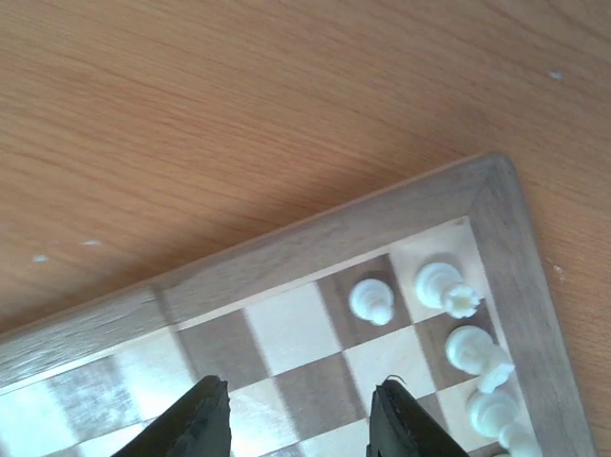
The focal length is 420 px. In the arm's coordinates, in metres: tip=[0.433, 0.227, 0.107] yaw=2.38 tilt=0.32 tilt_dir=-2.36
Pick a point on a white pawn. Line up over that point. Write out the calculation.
White pawn: pixel (463, 297)
Where the gripper would land: (303, 318)
Offset right in the picture ≈ 0.051 m
Offset up in the picture ≈ 0.015 m
Picture right, in the arm's axes = (cos(yaw), sin(yaw)) = (cos(2.38), sin(2.38)) = (-0.724, 0.690)
Picture up, in the arm's axes = (-sin(yaw), cos(yaw)) = (-0.690, -0.724)
Move = offset right × picture right + offset up × picture up = 0.051 × (-0.724, 0.690) + 0.015 × (-0.690, -0.724) = (-0.047, 0.024) m
Goal = tip + move = (0.433, 0.227) + (-0.047, 0.024) = (0.386, 0.251) m
Distance to move = √((-0.047)² + 0.024²) = 0.053 m
Lined up to begin with (within 0.02 m)? 0.053 ≥ 0.02, so no
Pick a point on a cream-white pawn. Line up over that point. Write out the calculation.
Cream-white pawn: pixel (370, 298)
Where the gripper would land: (303, 318)
Offset right in the picture ≈ 0.025 m
Offset up in the picture ≈ 0.010 m
Picture right, in the arm's axes = (cos(yaw), sin(yaw)) = (cos(2.38), sin(2.38)) = (-0.724, 0.690)
Picture up, in the arm's axes = (-sin(yaw), cos(yaw)) = (-0.690, -0.724)
Move = offset right × picture right + offset up × picture up = 0.025 × (-0.724, 0.690) + 0.010 × (-0.690, -0.724) = (-0.025, 0.010) m
Goal = tip + move = (0.433, 0.227) + (-0.025, 0.010) = (0.408, 0.237) m
Distance to move = √((-0.025)² + 0.010²) = 0.027 m
Lined up to begin with (within 0.02 m)? 0.027 ≥ 0.02, so no
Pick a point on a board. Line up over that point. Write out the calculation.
Board: pixel (254, 316)
Where the gripper would land: (303, 318)
Offset right in the picture ≈ -0.019 m
Offset up in the picture ≈ 0.001 m
Picture right, in the arm's axes = (cos(yaw), sin(yaw)) = (cos(2.38), sin(2.38)) = (-0.724, 0.690)
Picture up, in the arm's axes = (-sin(yaw), cos(yaw)) = (-0.690, -0.724)
Move = offset right × picture right + offset up × picture up = -0.019 × (-0.724, 0.690) + 0.001 × (-0.690, -0.724) = (0.013, -0.014) m
Goal = tip + move = (0.433, 0.227) + (0.013, -0.014) = (0.446, 0.213) m
Distance to move = √(0.013² + (-0.014)²) = 0.019 m
Lined up to begin with (within 0.02 m)? 0.019 < 0.02, so yes
